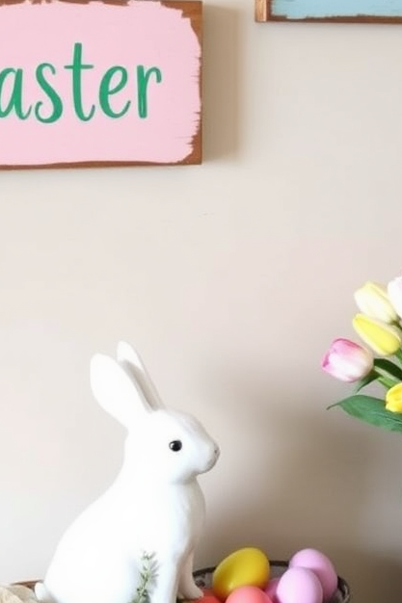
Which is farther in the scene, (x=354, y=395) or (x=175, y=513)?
(x=354, y=395)

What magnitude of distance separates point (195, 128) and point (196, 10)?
0.41 ft

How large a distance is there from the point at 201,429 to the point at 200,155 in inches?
12.0

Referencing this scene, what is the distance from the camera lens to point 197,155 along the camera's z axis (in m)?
1.47

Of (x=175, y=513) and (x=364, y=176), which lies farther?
(x=364, y=176)

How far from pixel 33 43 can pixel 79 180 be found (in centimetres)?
15

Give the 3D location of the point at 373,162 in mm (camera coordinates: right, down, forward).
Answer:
(198, -160, 1587)

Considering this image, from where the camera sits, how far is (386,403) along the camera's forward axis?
1439 mm

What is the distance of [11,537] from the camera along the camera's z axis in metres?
1.47

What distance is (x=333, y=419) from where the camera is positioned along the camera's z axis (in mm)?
1606

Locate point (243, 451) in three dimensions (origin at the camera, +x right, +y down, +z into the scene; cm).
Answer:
(5, 17, 156)

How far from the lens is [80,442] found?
4.86ft

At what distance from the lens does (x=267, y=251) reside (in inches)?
61.0

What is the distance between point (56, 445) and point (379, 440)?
0.39 m

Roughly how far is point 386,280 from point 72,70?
1.50 feet

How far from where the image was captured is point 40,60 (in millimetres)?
1391

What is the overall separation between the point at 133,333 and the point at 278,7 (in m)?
0.39

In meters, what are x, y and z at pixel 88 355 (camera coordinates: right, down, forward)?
(-0.12, 0.06, 1.47)

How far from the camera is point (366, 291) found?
1.48 m

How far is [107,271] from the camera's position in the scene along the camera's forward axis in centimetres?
147
